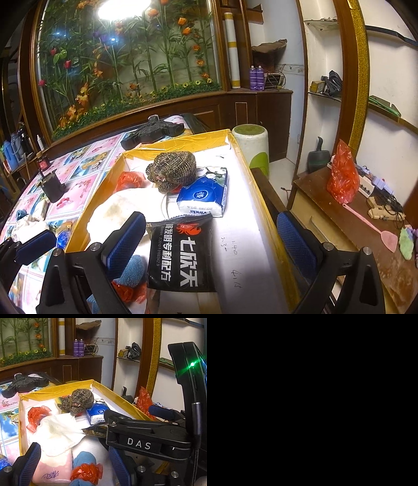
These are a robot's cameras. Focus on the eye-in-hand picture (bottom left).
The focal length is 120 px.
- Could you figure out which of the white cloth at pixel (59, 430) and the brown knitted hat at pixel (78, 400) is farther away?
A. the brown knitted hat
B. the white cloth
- A
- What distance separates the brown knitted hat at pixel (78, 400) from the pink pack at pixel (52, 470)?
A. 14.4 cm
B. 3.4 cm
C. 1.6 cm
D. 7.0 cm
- A
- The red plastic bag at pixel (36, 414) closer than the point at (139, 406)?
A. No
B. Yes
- B
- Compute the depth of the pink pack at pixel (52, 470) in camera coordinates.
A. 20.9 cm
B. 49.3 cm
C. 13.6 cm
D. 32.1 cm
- C
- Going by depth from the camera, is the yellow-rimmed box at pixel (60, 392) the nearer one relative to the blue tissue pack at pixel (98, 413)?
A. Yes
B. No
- B
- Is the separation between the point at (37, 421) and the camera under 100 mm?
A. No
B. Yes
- A
